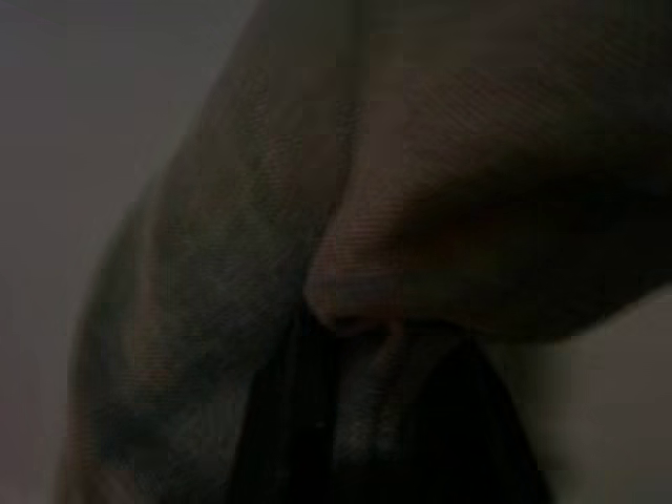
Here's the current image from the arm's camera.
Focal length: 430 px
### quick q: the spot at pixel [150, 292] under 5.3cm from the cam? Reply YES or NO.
NO.

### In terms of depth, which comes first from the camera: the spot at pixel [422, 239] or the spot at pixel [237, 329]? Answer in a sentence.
Comparing the spot at pixel [422, 239] with the spot at pixel [237, 329], the nearer to the camera is the spot at pixel [422, 239].

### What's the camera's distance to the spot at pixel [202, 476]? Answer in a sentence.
From the lens, the spot at pixel [202, 476] is about 9.8cm away.

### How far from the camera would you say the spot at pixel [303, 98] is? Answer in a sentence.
The range from the camera to the spot at pixel [303, 98] is 9.0cm.

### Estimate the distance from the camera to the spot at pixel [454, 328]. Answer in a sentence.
From the viewpoint of this photo, the spot at pixel [454, 328] is 7.1cm away.

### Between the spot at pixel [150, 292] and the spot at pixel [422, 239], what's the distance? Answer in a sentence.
In the real scene, the spot at pixel [150, 292] and the spot at pixel [422, 239] are separated by 6.5cm, point to point.

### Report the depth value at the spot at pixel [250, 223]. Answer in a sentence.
In this image, the depth of the spot at pixel [250, 223] is roughly 8.6cm.

